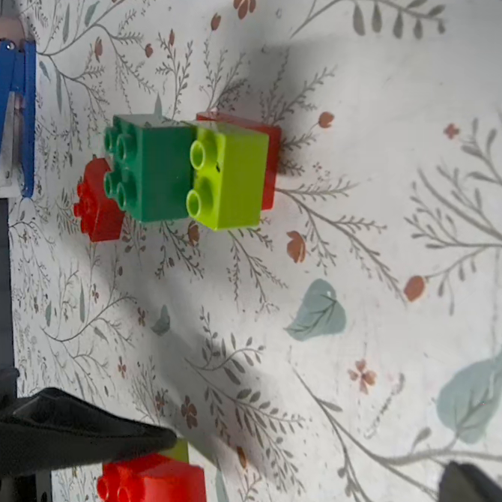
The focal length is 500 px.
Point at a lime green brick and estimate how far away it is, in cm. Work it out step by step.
Location: (228, 149)
Opposite edges: (194, 173), (264, 180)
Apparent size = √((264 - 194)² + (180 - 173)²) = 70 px
Actual size ≈ 2.5 cm
Distance = focal length · actual size / apparent size = 500 · 2.5 / 70 = 17.9 cm
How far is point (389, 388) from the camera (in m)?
0.162
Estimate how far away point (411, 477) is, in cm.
15.7
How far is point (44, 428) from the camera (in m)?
0.216
